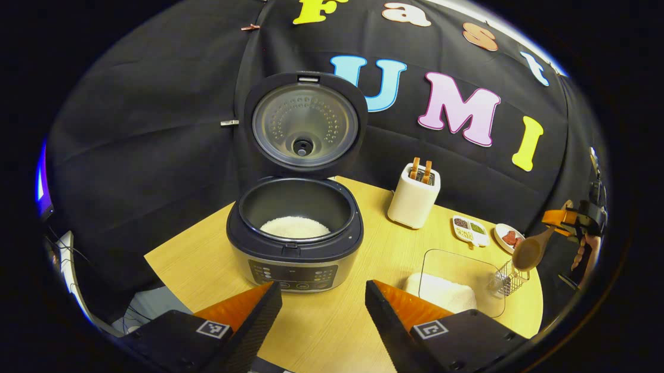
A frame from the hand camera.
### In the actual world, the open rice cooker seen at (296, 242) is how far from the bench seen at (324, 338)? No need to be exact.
The distance from the open rice cooker seen at (296, 242) to the bench seen at (324, 338) is 203 millimetres.

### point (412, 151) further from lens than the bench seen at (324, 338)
yep

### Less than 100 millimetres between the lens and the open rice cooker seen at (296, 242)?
nope

